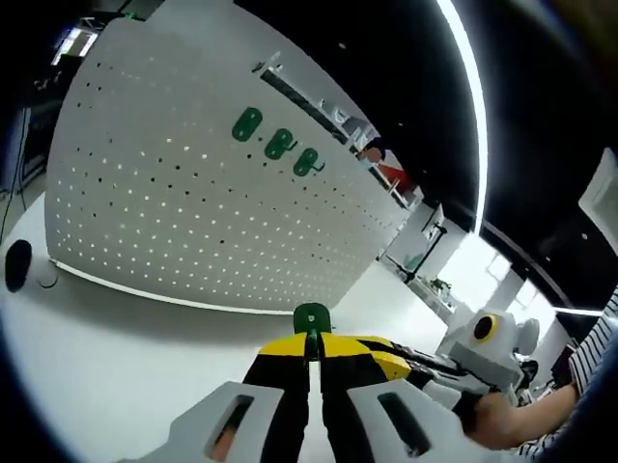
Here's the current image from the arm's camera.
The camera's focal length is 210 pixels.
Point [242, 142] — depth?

223 millimeters.

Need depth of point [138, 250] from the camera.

219 millimeters.

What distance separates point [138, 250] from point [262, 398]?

290 millimeters.

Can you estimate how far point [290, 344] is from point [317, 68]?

3289 millimeters.

